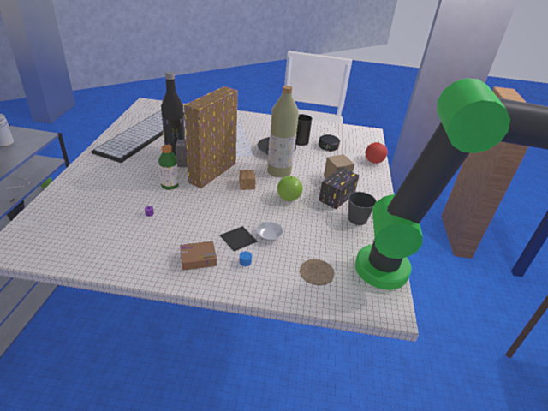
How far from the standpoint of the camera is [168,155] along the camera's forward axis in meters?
1.269

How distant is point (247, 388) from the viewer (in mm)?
1714

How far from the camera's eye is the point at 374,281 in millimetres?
1046

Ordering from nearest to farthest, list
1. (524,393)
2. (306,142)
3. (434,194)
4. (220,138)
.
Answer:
1. (434,194)
2. (220,138)
3. (306,142)
4. (524,393)

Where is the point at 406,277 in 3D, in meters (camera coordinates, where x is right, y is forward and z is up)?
(0.339, 1.051, -0.185)

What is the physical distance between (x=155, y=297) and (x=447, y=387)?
1.424 meters

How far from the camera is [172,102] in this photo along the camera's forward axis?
4.498 ft

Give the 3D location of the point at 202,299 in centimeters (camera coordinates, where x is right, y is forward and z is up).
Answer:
(-17.2, 98.6, -22.5)

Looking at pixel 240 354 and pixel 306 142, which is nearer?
pixel 306 142

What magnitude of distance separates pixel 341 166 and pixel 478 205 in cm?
124.4

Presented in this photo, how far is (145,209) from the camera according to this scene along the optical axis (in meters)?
1.206

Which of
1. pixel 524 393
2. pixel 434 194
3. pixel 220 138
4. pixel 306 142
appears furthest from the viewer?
pixel 524 393

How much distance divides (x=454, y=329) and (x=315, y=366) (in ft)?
2.465

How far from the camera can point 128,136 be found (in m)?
1.561

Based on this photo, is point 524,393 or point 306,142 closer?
point 306,142

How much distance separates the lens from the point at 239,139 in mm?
1637

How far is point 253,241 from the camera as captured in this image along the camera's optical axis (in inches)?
45.60

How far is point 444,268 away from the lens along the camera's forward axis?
7.822ft

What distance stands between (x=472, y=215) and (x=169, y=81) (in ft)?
5.882

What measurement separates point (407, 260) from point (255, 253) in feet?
1.339

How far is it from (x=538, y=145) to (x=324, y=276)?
0.561 metres

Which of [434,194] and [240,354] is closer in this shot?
[434,194]

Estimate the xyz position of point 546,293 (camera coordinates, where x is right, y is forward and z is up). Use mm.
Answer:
(1520, 2287, -489)
